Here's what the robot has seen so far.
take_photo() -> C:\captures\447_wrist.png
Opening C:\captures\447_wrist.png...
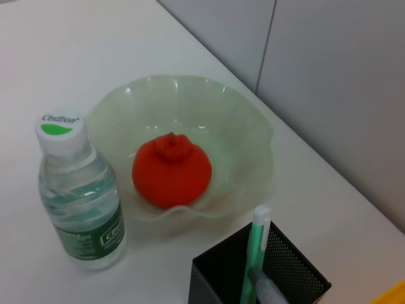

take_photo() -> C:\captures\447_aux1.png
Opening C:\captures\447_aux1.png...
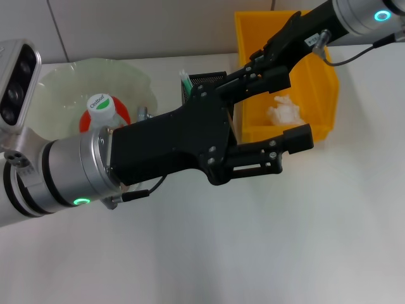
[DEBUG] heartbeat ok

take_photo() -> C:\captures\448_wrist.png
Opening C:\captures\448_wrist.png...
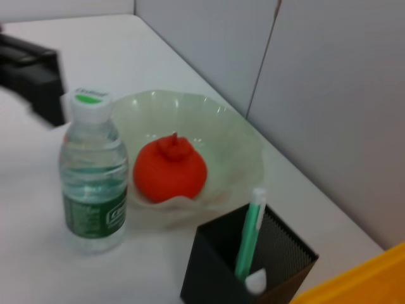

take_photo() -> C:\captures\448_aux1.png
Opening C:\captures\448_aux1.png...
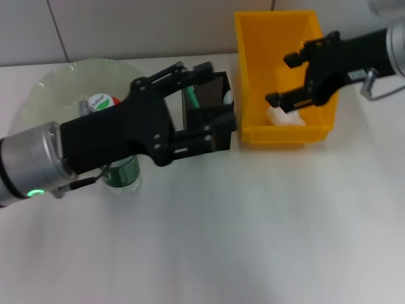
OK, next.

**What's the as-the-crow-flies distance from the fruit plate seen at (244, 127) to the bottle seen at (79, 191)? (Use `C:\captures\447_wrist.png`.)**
Roughly 24.3 centimetres.

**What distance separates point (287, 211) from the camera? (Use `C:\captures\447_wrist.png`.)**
Point (287, 211) sits about 43.9 centimetres away.

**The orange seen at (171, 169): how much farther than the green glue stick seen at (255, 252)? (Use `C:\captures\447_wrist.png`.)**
Around 10.0 centimetres deeper.

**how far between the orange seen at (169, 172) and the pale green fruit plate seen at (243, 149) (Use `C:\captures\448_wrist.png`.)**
12.2 centimetres or so.

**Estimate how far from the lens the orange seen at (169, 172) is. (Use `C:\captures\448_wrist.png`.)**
43.6 centimetres.

